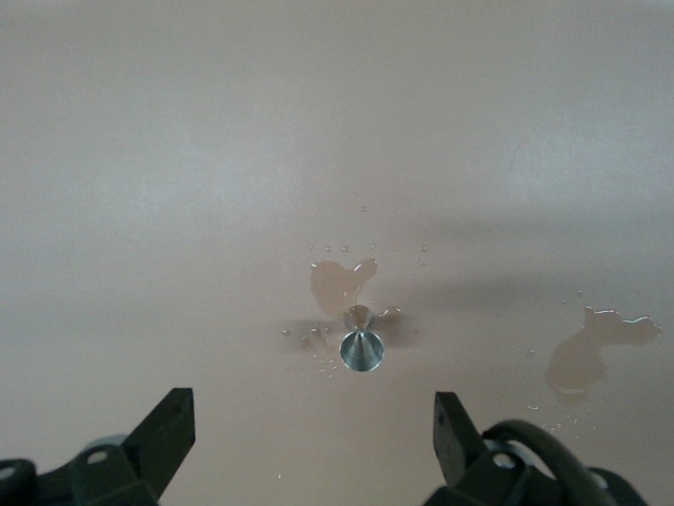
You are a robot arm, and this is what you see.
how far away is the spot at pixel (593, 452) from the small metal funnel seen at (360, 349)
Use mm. Approximately 403 mm.
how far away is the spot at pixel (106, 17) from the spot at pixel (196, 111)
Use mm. Approximately 158 mm.
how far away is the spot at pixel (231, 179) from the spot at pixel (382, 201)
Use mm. Approximately 200 mm.
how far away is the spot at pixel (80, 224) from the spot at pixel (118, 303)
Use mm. Approximately 117 mm.
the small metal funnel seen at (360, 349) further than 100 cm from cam no
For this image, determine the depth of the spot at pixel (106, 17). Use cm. 50.8 cm.
